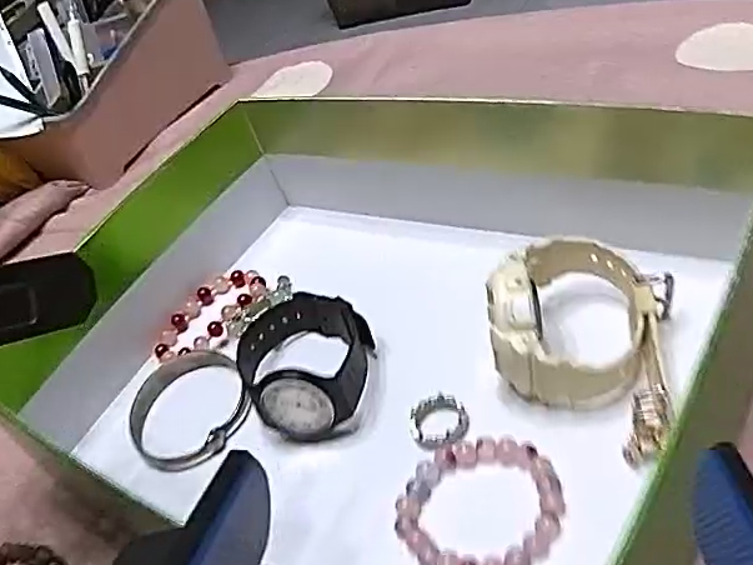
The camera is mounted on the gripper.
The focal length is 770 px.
Question: If the black watch @ <306, 406> tows the cream watch @ <528, 366> behind it, which way is the pair heading in the image, right or left? Format: JSON
Answer: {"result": "left"}

Question: Suppose a tracker confused the two and placed the cream watch @ <528, 366> at the black watch @ <306, 406>'s location. In the image, is its error toward the right or left? Format: JSON
Answer: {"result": "left"}

